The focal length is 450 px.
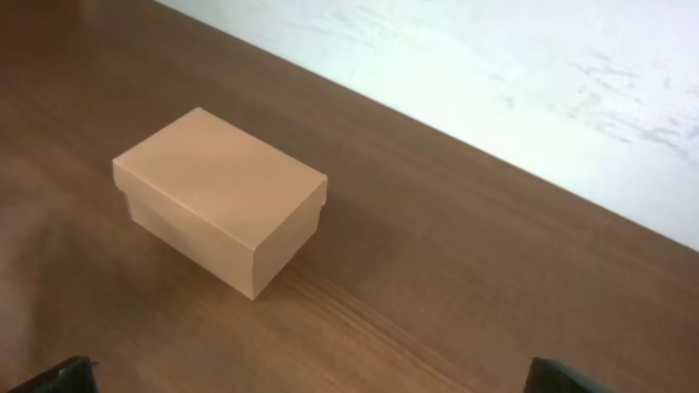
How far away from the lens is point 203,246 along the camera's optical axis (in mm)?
477

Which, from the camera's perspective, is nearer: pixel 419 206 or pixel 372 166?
pixel 419 206

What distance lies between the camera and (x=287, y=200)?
0.48 meters

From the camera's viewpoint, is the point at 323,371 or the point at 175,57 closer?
the point at 323,371

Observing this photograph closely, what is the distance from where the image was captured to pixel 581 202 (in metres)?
0.74

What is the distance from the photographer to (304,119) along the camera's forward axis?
755mm

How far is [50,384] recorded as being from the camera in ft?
0.24

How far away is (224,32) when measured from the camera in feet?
2.99

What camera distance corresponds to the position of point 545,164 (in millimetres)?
749

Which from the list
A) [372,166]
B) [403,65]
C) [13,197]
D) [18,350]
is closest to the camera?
[18,350]

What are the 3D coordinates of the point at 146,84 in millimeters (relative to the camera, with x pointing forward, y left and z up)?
(742, 345, 190)

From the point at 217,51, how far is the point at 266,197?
50.2 centimetres

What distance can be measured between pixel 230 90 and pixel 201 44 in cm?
16.2

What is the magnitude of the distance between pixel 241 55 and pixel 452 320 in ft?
2.05

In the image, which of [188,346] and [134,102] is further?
[134,102]

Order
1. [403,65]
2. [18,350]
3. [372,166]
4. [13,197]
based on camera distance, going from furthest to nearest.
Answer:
[403,65]
[372,166]
[13,197]
[18,350]

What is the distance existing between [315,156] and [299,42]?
27.2 centimetres

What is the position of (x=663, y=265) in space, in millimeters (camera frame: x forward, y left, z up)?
(673, -453, -100)

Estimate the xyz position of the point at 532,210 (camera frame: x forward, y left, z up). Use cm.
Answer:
(70.2, -27.8, -2.2)

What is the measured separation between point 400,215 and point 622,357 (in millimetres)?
316

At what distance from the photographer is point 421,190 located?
684 millimetres

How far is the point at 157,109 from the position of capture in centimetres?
70.2

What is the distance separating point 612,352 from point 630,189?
27.4 centimetres
